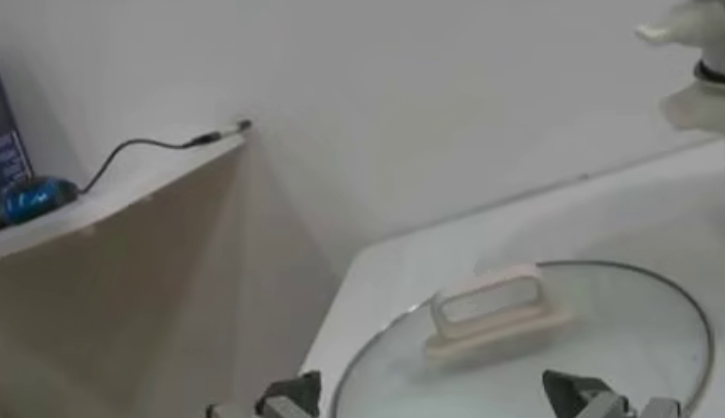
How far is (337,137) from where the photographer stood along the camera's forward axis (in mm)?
767

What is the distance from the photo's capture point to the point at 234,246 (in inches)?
33.58

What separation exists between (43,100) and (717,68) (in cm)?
85.4

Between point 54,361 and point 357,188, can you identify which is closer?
point 357,188

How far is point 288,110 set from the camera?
772 millimetres

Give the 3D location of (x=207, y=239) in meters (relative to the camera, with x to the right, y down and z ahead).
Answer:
(-0.234, 0.047, 0.859)

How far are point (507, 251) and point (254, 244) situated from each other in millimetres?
408

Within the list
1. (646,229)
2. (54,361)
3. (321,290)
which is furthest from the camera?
(54,361)

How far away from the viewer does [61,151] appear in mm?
867

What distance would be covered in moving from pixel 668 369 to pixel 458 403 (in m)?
0.140

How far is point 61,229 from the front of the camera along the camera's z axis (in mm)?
488

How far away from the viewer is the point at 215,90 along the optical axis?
78.5 centimetres

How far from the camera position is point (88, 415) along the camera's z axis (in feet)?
3.374

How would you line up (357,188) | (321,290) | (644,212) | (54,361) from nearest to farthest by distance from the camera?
(644,212)
(357,188)
(321,290)
(54,361)

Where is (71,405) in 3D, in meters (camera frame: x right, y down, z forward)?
(-0.531, 0.359, 1.028)

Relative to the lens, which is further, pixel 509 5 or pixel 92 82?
pixel 92 82

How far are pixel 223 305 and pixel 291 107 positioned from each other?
33.6 centimetres

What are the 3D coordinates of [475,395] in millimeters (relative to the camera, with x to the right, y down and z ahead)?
(81, 133, 386)

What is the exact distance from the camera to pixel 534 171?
0.723m

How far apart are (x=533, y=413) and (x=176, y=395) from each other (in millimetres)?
783

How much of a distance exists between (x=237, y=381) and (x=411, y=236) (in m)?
0.415

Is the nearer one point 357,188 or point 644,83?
point 644,83

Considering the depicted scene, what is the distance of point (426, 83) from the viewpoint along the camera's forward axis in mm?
721
